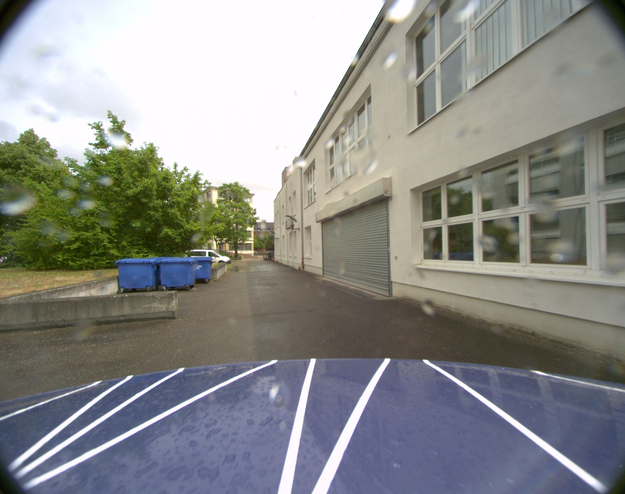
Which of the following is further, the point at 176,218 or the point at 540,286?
the point at 176,218

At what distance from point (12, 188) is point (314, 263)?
27965 mm

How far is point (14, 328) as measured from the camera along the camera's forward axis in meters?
3.86

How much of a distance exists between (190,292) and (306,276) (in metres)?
7.38

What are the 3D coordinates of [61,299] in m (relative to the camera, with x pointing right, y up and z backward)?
(-6.56, -1.30, -5.71)

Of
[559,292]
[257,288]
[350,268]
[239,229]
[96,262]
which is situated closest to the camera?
[559,292]

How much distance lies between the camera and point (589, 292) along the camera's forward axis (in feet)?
9.94

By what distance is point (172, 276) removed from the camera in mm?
8556

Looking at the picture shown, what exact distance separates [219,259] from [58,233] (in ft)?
46.5

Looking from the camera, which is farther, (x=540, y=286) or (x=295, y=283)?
(x=295, y=283)

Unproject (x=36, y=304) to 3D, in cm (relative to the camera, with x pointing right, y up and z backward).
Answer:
(-632, -126, -501)

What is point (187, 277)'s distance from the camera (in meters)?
8.71

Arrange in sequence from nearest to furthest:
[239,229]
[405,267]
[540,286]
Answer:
[540,286] → [405,267] → [239,229]

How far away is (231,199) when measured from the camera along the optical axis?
4263 centimetres

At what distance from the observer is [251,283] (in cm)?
1175

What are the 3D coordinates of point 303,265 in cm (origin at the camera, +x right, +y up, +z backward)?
(-82, -128, -1703)

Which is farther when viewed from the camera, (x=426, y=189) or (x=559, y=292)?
(x=426, y=189)

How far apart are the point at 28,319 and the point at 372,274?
822 centimetres

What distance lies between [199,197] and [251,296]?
8.44 m

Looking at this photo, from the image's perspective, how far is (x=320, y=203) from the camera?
13.0 meters

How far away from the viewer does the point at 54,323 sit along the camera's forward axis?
403 cm

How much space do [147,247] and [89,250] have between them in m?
3.83

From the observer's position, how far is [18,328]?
12.8 ft
